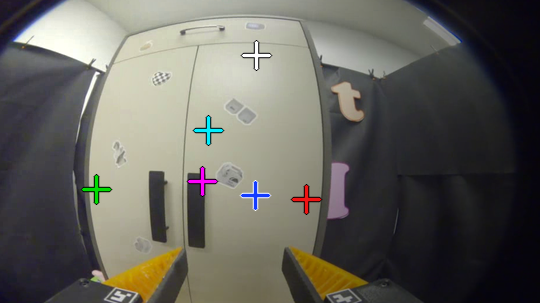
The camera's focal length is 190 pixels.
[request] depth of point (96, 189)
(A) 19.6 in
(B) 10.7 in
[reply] B
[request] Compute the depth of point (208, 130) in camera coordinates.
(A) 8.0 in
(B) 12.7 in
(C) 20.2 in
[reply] B
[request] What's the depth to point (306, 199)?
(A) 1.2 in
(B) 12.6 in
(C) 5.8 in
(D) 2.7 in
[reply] B
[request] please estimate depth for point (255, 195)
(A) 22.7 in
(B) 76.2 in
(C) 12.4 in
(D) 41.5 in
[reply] C
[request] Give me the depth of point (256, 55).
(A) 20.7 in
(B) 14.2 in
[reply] B
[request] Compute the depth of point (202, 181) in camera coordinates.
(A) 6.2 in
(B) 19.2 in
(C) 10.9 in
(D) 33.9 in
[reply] C
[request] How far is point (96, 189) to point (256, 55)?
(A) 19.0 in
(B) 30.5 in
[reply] A
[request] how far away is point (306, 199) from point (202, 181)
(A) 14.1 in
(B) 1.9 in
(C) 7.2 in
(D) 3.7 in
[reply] C
